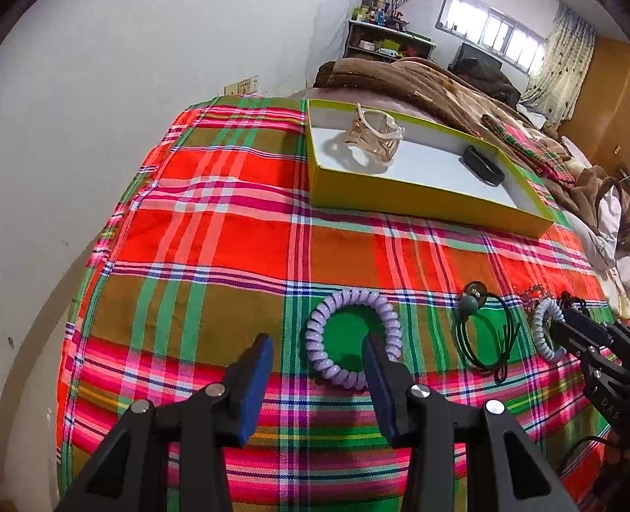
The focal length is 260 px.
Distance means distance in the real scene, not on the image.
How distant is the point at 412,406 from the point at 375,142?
0.207m

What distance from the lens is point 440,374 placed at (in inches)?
4.83

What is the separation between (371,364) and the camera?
0.311 feet

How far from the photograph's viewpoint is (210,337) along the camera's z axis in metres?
0.116

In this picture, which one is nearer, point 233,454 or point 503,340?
point 233,454

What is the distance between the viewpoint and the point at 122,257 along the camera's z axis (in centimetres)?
13.4

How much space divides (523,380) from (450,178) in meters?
0.211

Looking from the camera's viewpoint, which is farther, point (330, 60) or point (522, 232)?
point (330, 60)

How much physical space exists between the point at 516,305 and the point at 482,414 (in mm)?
147

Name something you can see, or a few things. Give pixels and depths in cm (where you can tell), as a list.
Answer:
- yellow box (405, 199): 17.9 cm
- plaid bed cover (219, 237): 15.1 cm
- lilac spiral hair tie (354, 339)

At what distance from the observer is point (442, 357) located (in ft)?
0.422

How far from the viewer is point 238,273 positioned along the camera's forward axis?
0.457ft

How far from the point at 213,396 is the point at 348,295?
0.087m

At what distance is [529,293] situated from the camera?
162mm

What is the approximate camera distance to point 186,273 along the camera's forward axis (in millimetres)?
133

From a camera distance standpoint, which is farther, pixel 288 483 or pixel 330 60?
pixel 330 60

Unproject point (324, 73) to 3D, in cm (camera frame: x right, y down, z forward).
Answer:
(2.0, -38.3, 44.9)

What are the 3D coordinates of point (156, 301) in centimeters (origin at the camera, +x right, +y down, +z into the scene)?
(-8.6, 2.3, 12.1)
